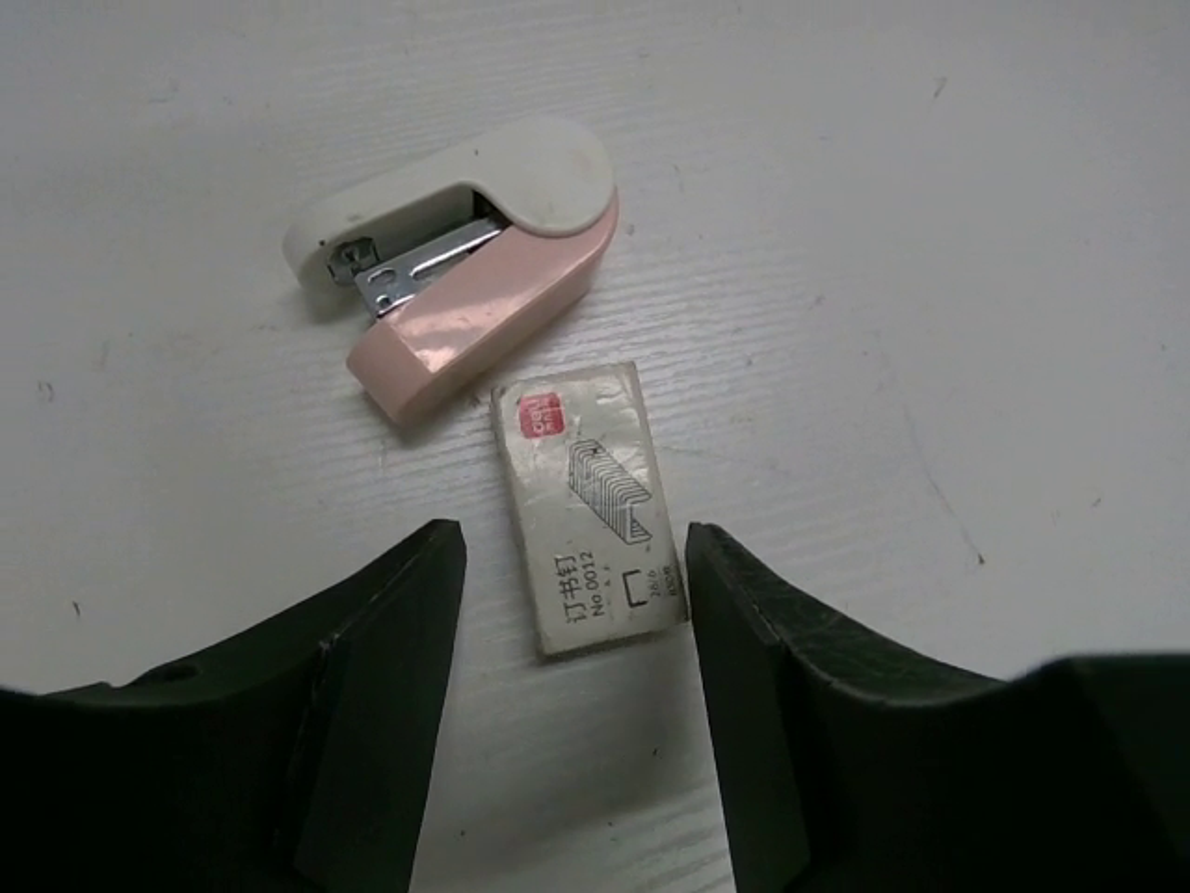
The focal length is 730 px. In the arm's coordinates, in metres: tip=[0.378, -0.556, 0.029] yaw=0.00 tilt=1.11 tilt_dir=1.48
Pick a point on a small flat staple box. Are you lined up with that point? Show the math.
Small flat staple box: pixel (586, 508)
Going straight down, the gripper lands at: (571, 536)
Error right in the picture: about 0.002 m
Error up in the picture: about 0.004 m
Picture right, in the arm's axes = (cos(yaw), sin(yaw)) = (cos(0.00), sin(0.00)) = (1.000, 0.000)
Picture up, in the arm's axes = (-sin(yaw), cos(yaw)) = (0.000, 1.000)
Move = error right * picture right + error up * picture up = 0.002 * (1.000, 0.000) + 0.004 * (0.000, 1.000) = (0.002, 0.004) m
Target = tip + move = (0.378, -0.556) + (0.002, 0.004) = (0.380, -0.552) m
Distance to move = sqrt(0.002^2 + 0.004^2) = 0.004 m
Lined up (within 0.02 m)? 0.004 < 0.02, so yes
